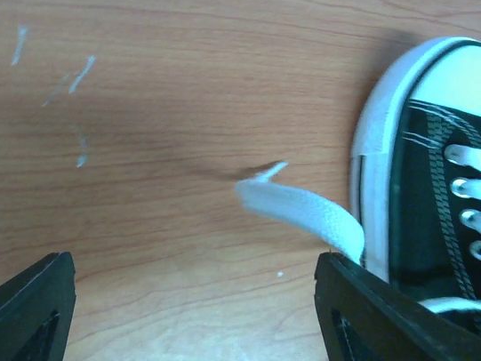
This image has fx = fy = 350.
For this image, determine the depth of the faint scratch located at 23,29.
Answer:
6.2 inches from the camera.
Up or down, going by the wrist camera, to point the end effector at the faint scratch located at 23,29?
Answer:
Go up to aim at the faint scratch located at 23,29.
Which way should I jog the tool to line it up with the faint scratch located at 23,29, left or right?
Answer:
left
